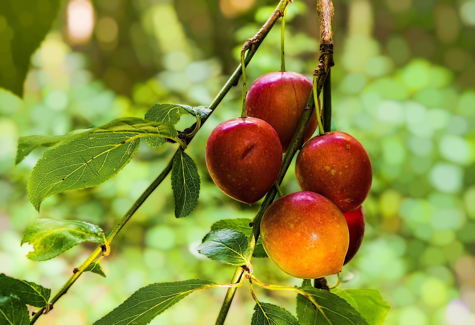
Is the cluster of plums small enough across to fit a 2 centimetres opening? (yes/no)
no
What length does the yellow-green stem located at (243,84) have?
Along its longest axis, the yellow-green stem located at (243,84) measures 2.6 centimetres.
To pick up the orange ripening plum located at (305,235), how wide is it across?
The real-world width of the orange ripening plum located at (305,235) is close to 2.9 centimetres.
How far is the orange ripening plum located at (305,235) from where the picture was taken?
The orange ripening plum located at (305,235) appears at a camera distance of 19.4 centimetres.
